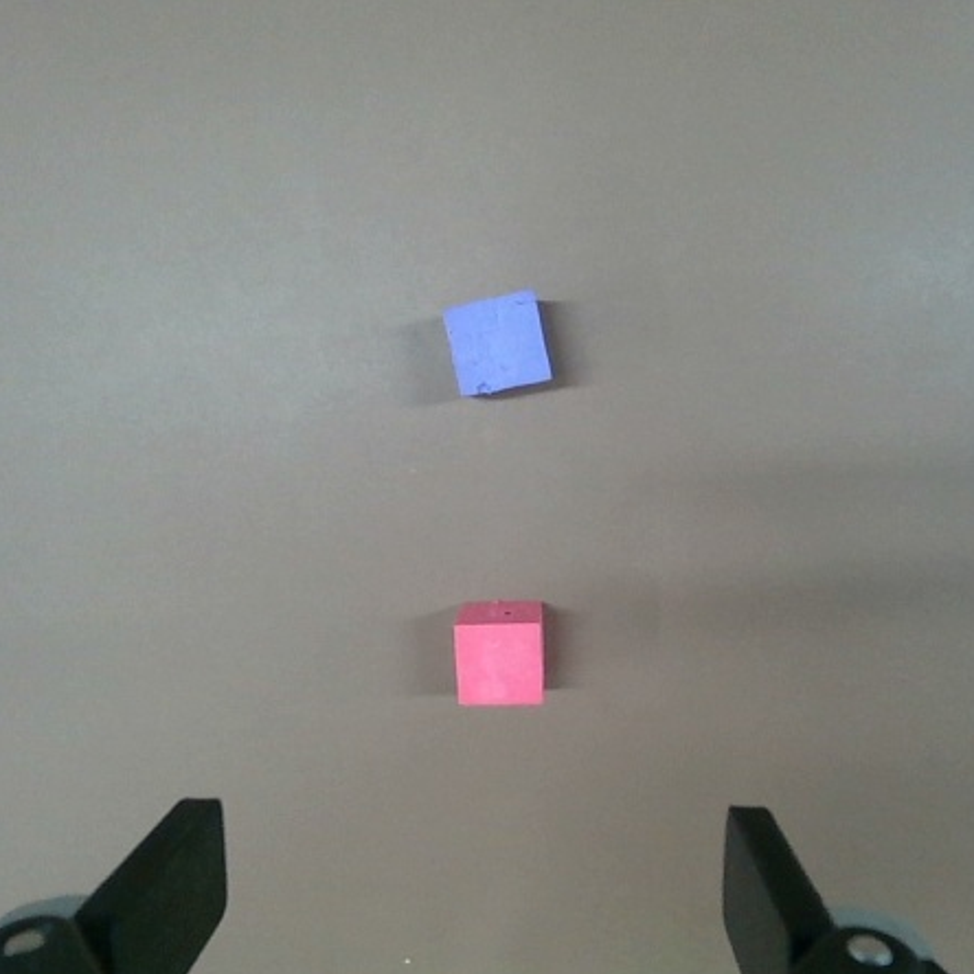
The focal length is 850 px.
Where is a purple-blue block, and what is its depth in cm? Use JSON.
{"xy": [494, 332], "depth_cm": 55.5}
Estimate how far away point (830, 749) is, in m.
0.657
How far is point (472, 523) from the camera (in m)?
0.635
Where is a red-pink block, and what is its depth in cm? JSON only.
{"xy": [501, 665], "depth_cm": 59.3}
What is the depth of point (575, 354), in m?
0.613
